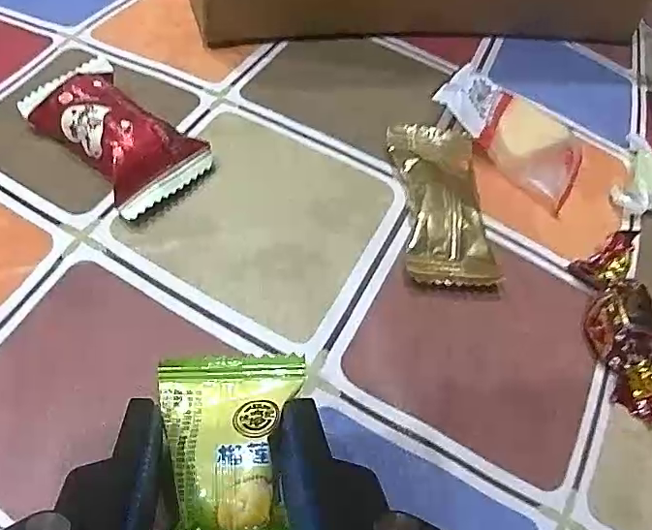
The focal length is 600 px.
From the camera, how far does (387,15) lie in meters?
0.231

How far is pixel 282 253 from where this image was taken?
0.547 ft

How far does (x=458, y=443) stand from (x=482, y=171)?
0.096 meters

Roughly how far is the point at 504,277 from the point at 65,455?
13.0cm

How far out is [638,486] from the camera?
140 mm

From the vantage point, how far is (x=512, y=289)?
0.172 metres

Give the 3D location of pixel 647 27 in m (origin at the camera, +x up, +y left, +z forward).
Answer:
(0.141, -0.202, 0.306)

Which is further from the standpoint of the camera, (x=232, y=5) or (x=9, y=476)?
(x=232, y=5)

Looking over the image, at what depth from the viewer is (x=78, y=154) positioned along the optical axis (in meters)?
0.175

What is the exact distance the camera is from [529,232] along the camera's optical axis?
7.35 inches

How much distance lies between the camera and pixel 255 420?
115mm

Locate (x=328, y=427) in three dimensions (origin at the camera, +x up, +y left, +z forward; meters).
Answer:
(-0.039, -0.001, 0.139)

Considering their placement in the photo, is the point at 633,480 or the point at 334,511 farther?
the point at 633,480

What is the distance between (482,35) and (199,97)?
0.137 metres

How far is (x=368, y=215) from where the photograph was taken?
180mm

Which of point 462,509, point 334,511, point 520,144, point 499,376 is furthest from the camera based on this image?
point 520,144

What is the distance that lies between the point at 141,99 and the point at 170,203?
0.052m
